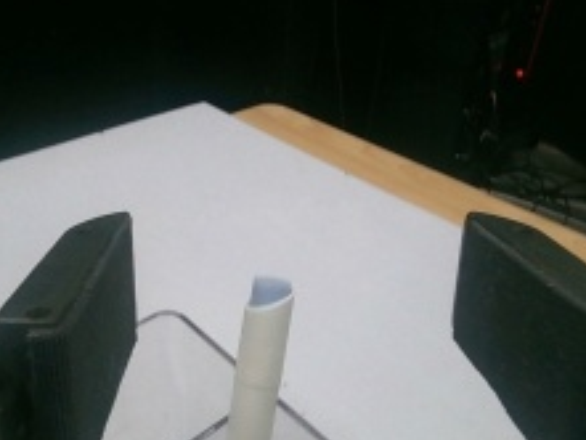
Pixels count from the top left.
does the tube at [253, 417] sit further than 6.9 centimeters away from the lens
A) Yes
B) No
A) Yes
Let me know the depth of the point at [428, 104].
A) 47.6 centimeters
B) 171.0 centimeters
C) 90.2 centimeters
B) 171.0 centimeters
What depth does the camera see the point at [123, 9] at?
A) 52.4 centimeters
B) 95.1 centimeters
B) 95.1 centimeters
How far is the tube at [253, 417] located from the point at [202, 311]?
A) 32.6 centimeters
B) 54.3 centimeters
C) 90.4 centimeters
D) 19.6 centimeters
D) 19.6 centimeters
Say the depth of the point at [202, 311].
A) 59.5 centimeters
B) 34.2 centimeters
B) 34.2 centimeters
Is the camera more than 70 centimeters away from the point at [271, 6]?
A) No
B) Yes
B) Yes
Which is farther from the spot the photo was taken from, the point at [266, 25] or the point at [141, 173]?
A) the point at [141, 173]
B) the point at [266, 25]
B) the point at [266, 25]
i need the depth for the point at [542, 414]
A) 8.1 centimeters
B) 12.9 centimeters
A) 8.1 centimeters
